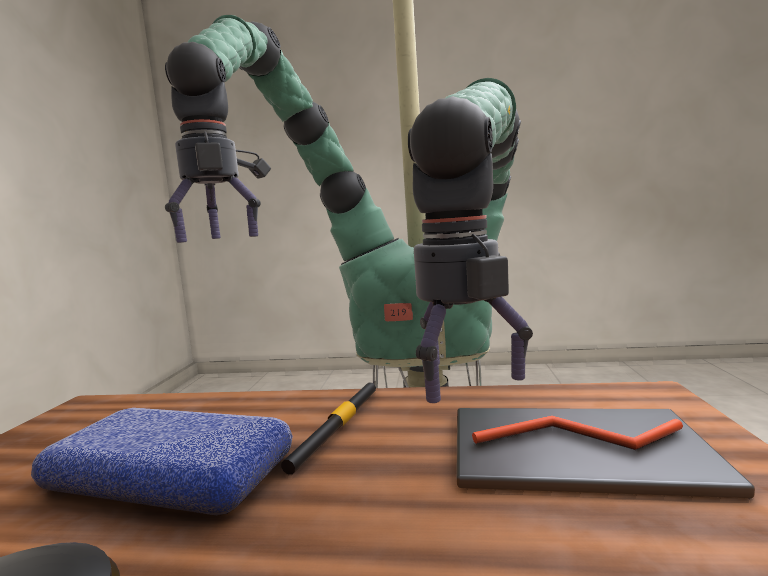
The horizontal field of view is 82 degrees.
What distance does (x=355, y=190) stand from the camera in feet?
3.577

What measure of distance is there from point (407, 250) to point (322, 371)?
7.495 ft

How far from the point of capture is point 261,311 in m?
3.233

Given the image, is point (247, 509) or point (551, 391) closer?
point (247, 509)

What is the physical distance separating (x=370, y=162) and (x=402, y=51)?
6.218ft

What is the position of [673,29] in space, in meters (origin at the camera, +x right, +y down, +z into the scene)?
(1.740, -1.554, 2.639)

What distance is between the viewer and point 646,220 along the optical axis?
2.827 meters

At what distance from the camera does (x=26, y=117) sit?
208.6 centimetres

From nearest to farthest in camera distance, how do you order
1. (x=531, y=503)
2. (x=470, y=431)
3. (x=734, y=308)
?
(x=531, y=503) < (x=470, y=431) < (x=734, y=308)

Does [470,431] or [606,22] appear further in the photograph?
[606,22]

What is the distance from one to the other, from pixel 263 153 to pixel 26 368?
184.5cm

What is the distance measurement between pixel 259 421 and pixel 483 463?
0.251m

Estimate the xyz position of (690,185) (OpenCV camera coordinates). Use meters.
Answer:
(1.930, -0.646, 2.765)

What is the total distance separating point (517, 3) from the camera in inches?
106.84

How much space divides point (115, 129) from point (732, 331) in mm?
4114

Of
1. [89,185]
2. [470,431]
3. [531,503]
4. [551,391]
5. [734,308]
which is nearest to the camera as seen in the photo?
[531,503]

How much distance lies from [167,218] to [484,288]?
3244 mm

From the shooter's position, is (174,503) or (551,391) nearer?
(174,503)

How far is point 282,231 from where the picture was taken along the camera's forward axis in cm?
311.8

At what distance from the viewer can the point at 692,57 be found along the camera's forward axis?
2.651 m

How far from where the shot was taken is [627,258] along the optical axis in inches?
113.29

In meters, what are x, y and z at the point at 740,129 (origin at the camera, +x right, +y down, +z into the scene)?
(2.179, -0.969, 2.683)

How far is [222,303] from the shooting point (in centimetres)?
325.8
